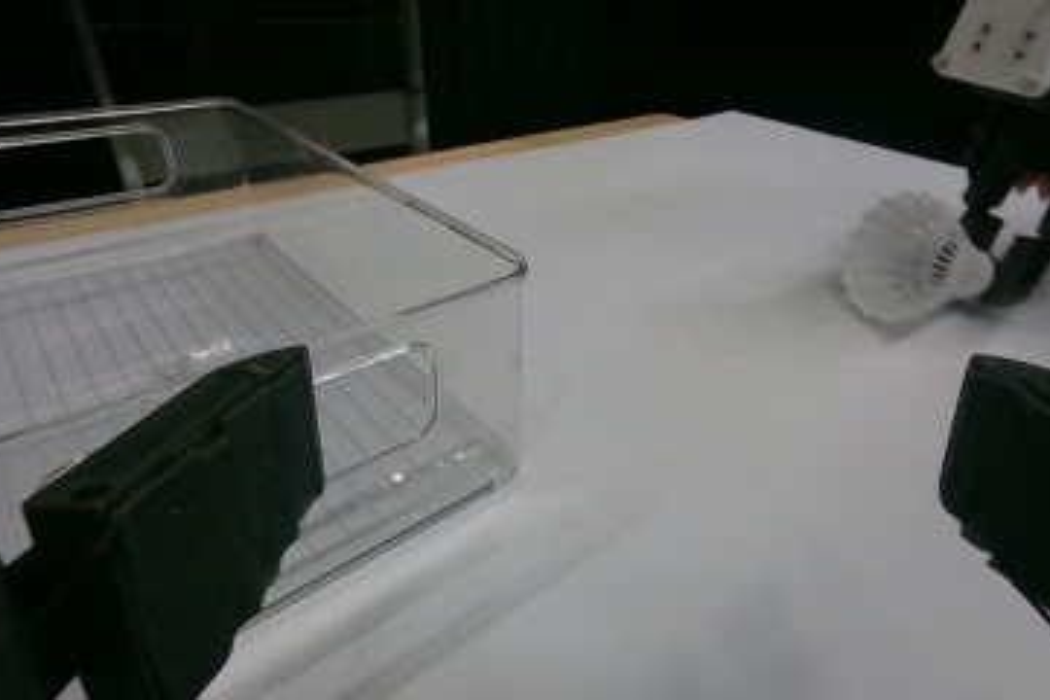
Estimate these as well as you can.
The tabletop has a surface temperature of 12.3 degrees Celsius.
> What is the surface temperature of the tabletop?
12.3 degrees Celsius
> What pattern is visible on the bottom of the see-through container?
Parallel lines
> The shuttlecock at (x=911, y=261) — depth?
roughly 330 millimeters
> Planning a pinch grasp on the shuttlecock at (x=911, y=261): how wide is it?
roughly 66 millimeters
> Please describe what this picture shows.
A clear plastic bin stands on a white-covered table between dark gripper fingers, while another robotic gripper at the right holds a white shuttlecock.
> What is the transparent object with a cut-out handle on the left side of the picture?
A clear plastic bin
